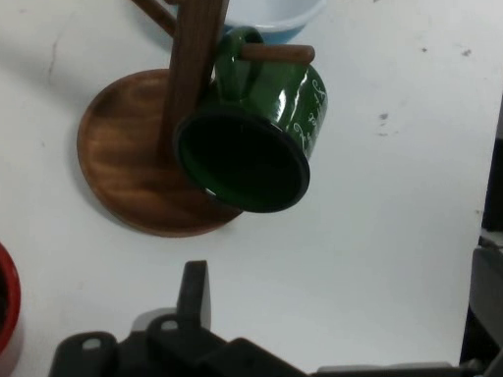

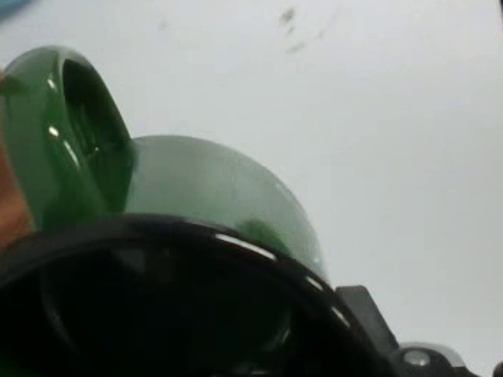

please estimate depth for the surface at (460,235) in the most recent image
38.8 centimeters
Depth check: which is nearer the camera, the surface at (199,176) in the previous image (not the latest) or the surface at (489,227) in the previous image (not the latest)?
The surface at (199,176) in the previous image (not the latest)
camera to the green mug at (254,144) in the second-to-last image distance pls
41.0 centimeters
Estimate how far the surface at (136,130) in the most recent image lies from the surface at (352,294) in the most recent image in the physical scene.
23.0 centimeters
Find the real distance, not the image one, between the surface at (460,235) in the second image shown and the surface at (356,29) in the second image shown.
11.9 centimeters
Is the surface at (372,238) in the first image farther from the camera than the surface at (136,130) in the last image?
Yes
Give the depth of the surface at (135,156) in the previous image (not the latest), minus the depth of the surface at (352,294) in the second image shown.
26.4 centimeters
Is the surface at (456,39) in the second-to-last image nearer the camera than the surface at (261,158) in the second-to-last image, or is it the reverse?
The surface at (261,158) in the second-to-last image
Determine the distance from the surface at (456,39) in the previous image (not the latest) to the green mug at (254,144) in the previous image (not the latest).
31.4 centimeters
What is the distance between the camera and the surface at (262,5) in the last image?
44.2 centimeters
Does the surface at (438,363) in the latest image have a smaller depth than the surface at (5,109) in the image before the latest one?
Yes
